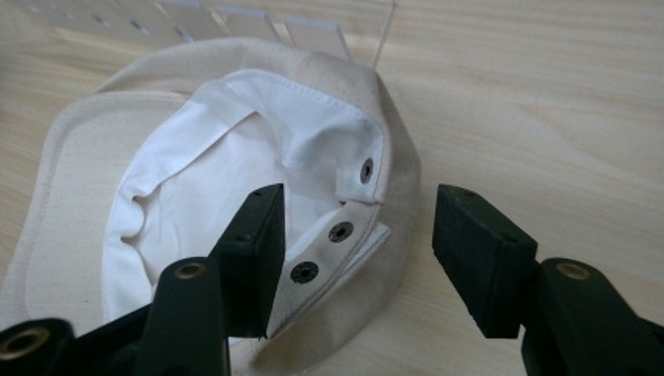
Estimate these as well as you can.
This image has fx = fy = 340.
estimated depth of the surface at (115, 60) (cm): 28
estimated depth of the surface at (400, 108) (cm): 20
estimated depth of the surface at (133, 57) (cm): 27
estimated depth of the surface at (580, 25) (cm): 18
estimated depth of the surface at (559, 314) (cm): 6
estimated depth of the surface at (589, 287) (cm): 6
